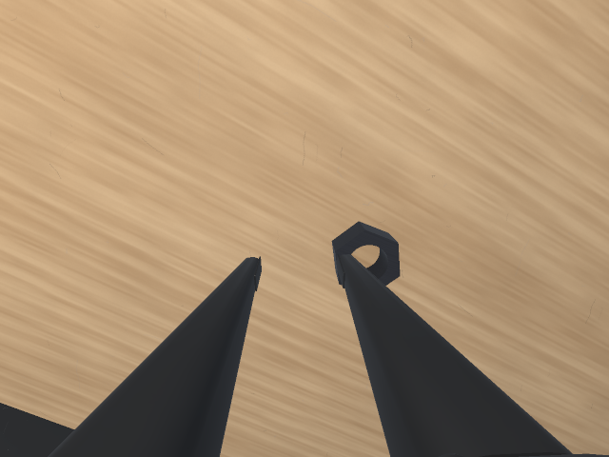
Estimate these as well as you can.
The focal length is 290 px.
Question: Camera-to-nut at pixel (373,237) range, in centimetres?
Answer: 17.5

Question: If I'm looking through this camera, how far away is the point at (574,37), in centimetres?
Answer: 16.4

Question: Work out how far the point at (594,165) is from the camera's viewpoint. Report lengths in centimetres.
Answer: 18.4

